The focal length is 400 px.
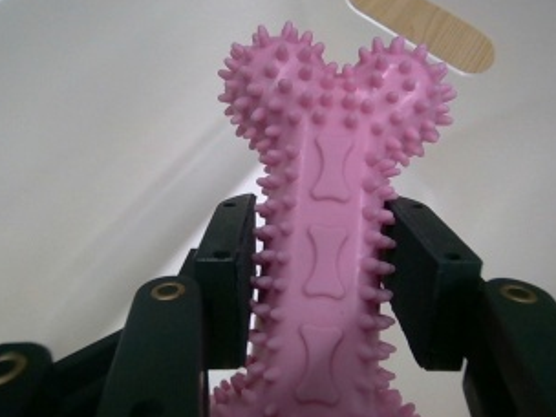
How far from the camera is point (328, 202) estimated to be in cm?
8.9

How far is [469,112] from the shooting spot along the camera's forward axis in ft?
0.68

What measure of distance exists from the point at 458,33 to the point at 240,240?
0.533ft

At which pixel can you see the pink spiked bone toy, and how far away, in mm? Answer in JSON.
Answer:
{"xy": [331, 224], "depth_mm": 87}

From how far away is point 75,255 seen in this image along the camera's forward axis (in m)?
0.22

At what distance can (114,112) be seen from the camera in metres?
0.19

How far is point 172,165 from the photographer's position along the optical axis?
0.821 feet

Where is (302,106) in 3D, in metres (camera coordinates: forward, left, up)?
(0.095, -0.006, 0.024)

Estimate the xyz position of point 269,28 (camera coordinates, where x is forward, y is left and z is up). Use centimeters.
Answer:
(23.2, 0.5, 10.6)

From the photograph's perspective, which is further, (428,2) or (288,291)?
(428,2)

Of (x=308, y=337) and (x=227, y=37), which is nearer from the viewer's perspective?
(x=308, y=337)

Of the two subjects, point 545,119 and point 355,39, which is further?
point 355,39

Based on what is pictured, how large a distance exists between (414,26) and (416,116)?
0.12 metres

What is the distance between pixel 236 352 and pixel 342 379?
0.02 metres

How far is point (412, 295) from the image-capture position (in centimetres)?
8.1

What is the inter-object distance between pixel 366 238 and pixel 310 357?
28mm

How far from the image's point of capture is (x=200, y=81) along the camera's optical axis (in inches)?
8.82

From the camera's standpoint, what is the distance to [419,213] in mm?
91
